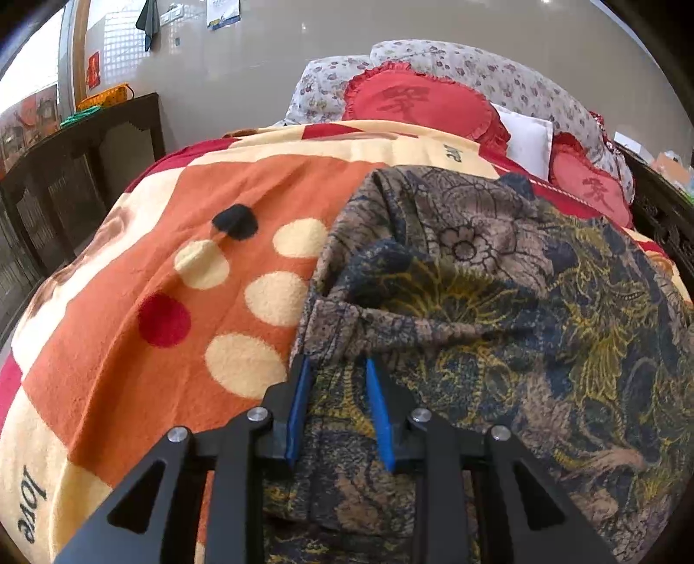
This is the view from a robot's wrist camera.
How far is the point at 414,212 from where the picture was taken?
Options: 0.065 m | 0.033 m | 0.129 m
0.129 m
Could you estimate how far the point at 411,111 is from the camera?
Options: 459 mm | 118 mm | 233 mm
459 mm
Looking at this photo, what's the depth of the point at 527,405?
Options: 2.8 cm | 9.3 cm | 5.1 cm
9.3 cm
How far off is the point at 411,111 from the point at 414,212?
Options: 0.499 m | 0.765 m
0.499 m
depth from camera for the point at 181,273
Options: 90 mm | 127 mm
127 mm
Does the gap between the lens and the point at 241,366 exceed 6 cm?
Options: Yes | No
Yes
